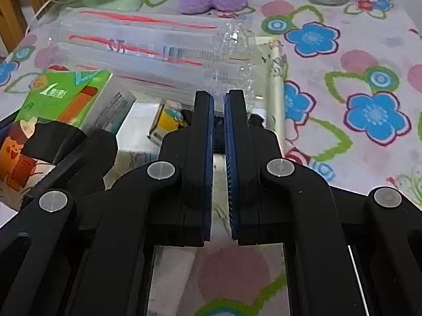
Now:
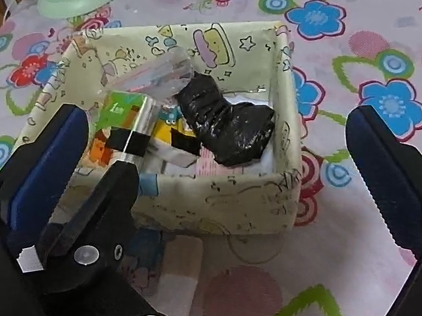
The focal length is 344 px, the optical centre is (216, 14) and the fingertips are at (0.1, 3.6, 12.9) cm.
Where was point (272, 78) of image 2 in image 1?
[267, 86]
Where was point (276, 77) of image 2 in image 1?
[270, 84]
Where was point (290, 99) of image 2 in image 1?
[278, 101]
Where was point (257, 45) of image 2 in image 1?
[254, 57]
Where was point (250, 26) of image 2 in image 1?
[249, 41]
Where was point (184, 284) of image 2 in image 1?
[182, 258]
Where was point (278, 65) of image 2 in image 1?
[271, 73]
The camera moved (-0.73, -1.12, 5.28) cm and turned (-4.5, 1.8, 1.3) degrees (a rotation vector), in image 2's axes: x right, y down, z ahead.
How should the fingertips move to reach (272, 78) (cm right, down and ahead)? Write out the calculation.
In image 1: (267, 86)
Lens distortion: small
Corrected for the turn = (267, 86) rotated by (4.5, -1.8, -1.3) degrees = (257, 57)
Parallax in y = 57 − 78 = -21 px
Pixels from centre = 57 − 14 = 43 px
Depth = (focal length × move down − pixels from centre × move ahead) ÷ parallax = (344 × (-1.12) − 43 × 5.28) ÷ (-21) = (-385.28 − 227.04) ÷ (-21) = -612.32 ÷ (-21) = 29.2 cm
Right of the camera ≈ 4.9 cm
Down from the camera ≈ 5.5 cm
Offset = (right, down, depth) − fingertips = (4.9, 5.5, 29.2) − (0.1, 3.6, 12.9) = (4.8, 1.9, 16.3) cm
Is that point where the fingertips would close? no
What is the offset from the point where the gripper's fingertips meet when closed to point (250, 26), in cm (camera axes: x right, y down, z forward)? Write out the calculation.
In image 1: (249, 41)
Lens distortion: too large to triangulate
Depth ≈ 29.5 cm
Right of the camera = (x − centre x) × depth ÷ focal length = (250 − 216) × 29.5 ÷ 344 = 2.9 cm
Down from the camera = (y − centre y) × depth ÷ focal length = (26 − 14) × 29.5 ÷ 344 = 1.0 cm
Offset = (right, down, depth) − fingertips = (2.9, 1.0, 29.5) − (0.1, 3.6, 12.9) = (2.8, -2.6, 16.6) cm
Is that point where the fingertips would close? no
